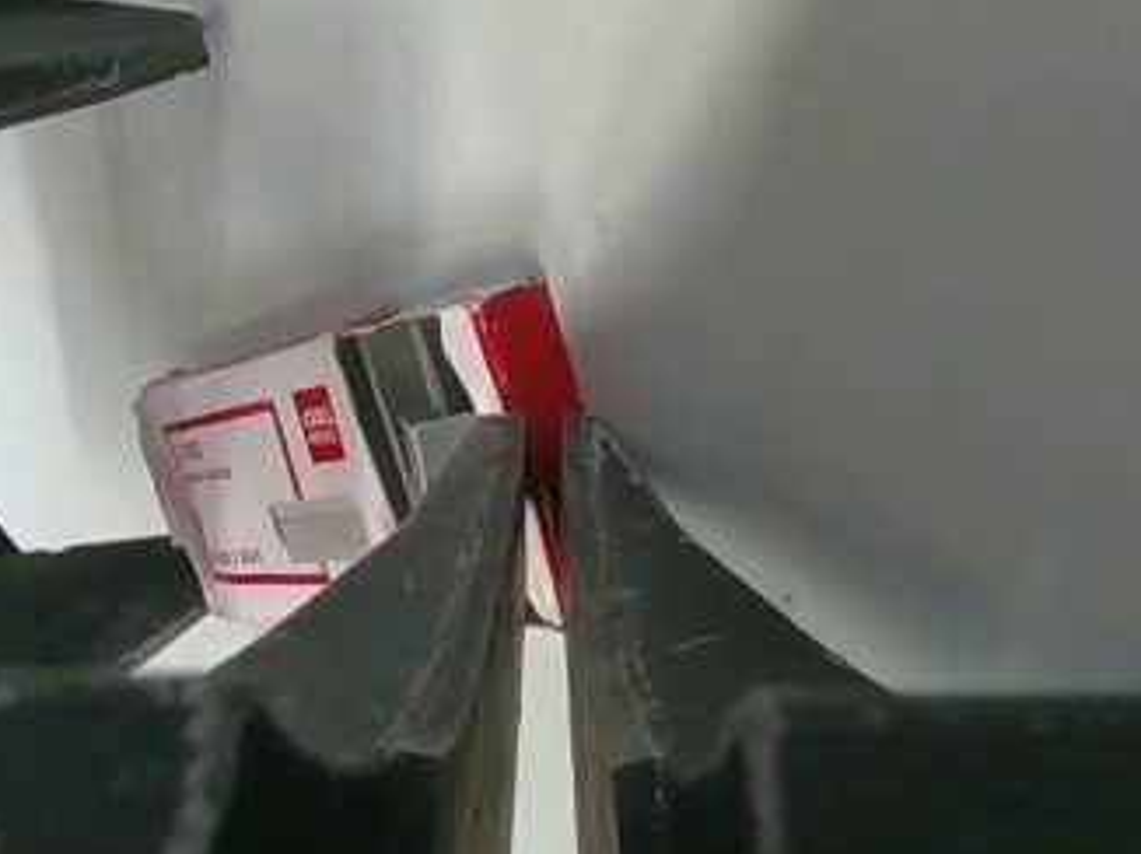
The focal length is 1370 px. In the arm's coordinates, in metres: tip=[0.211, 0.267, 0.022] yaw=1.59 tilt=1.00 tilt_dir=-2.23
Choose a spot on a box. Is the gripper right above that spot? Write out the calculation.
Box: pixel (295, 453)
Going straight down, the gripper lands at: (543, 441)
Gap right in the picture ~ -0.041 m
Gap up in the picture ~ -0.015 m
Picture right, in the arm's axes = (cos(yaw), sin(yaw)) = (cos(1.59), sin(1.59)) = (-0.019, 1.000)
Picture up, in the arm's axes = (-sin(yaw), cos(yaw)) = (-1.000, -0.019)
Move = gap right * picture right + gap up * picture up = -0.041 * (-0.019, 1.000) + (-0.015) * (-1.000, -0.019) = (0.016, -0.041) m
New position = tip + move = (0.211, 0.267) + (0.016, -0.041) = (0.227, 0.226) m
Length of the move = sqrt(0.016**2 + (-0.041)**2) = 0.044 m
Lined up (within 0.02 m)? 0.044 >= 0.02, so no
